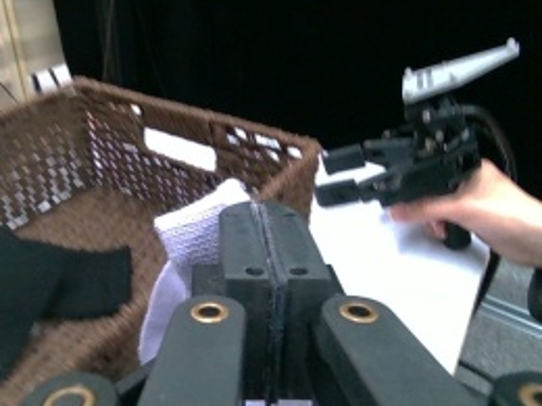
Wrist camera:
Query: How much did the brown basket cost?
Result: Can't tell from the photo
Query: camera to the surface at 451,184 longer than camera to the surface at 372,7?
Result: No
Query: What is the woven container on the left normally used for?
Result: Holding or storing household items
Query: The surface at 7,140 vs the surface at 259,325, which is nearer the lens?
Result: The surface at 259,325 is closer to the camera.
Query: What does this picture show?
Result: A black gripper holds a pale cloth item at a brown woven basket with a dark cloth inside, while a person's hand holds another black gripper device over a white surface on the right.
